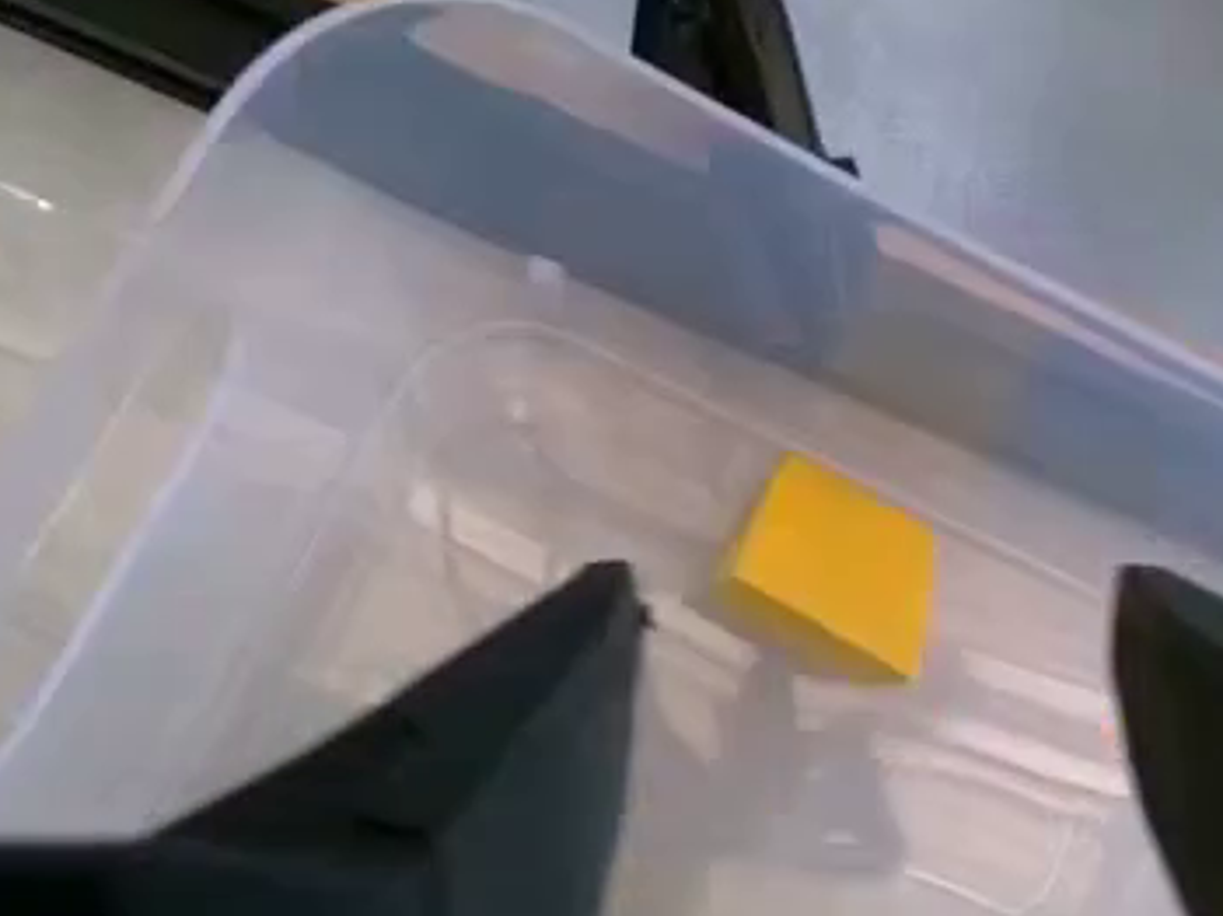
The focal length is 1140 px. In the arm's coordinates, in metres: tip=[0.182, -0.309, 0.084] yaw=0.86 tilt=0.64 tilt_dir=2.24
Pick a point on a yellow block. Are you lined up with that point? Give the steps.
Yellow block: at (826, 575)
Where the gripper would land, going straight down: (751, 681)
Offset right in the picture ≈ 0.010 m
Offset up in the picture ≈ 0.017 m
Picture right, in the arm's axes = (cos(yaw), sin(yaw)) = (cos(0.86), sin(0.86)) = (0.652, 0.758)
Picture up, in the arm's axes = (-sin(yaw), cos(yaw)) = (-0.758, 0.652)
Move = offset right × picture right + offset up × picture up = 0.010 × (0.652, 0.758) + 0.017 × (-0.758, 0.652) = (-0.006, 0.019) m
Goal = tip + move = (0.182, -0.309) + (-0.006, 0.019) = (0.176, -0.290) m
Distance to move = √((-0.006)² + 0.019²) = 0.01992 m
Lined up (within 0.02 m)? 0.01992 < 0.02, so yes
